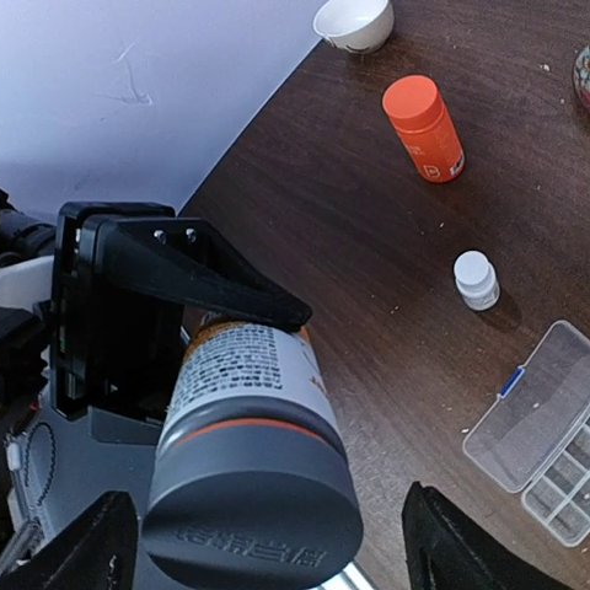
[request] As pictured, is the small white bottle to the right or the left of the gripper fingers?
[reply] Right
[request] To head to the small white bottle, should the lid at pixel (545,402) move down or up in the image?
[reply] Up
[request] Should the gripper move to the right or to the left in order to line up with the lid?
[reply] Right
